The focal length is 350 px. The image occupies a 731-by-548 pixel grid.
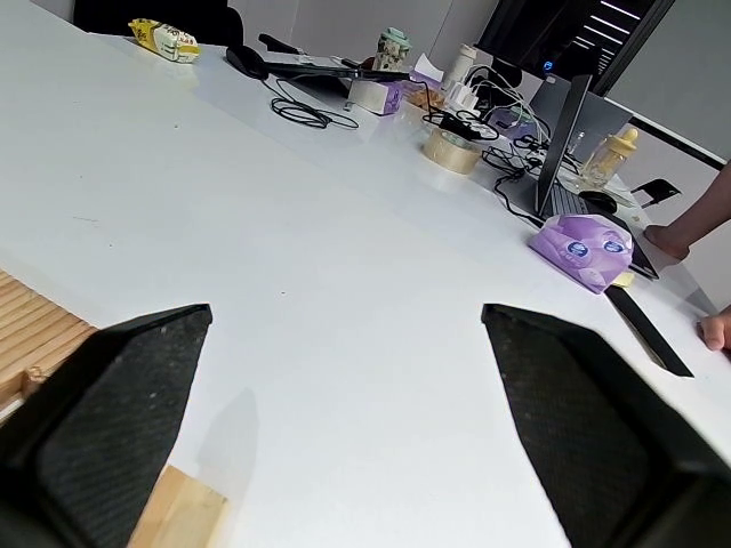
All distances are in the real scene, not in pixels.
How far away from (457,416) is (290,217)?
0.786 ft

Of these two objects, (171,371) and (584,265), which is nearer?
(171,371)

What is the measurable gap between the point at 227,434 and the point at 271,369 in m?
0.047

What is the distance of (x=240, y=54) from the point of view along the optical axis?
663mm

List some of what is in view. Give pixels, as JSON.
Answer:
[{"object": "laptop", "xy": [559, 151]}]

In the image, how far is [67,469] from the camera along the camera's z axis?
0.170ft

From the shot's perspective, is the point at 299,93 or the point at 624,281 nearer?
the point at 624,281

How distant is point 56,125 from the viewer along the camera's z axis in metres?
0.324

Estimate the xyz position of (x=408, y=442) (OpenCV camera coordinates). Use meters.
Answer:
(0.032, 0.091, 0.213)

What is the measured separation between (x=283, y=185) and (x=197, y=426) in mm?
290

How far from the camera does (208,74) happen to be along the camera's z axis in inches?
22.96

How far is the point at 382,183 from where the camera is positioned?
1.667ft

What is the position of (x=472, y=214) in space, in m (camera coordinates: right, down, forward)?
(0.186, -0.128, 0.552)

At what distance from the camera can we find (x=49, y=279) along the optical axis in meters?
0.207

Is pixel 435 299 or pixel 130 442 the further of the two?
pixel 435 299

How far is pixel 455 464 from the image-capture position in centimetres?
21.3

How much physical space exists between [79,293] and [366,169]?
410 millimetres

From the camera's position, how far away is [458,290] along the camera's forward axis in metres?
0.365
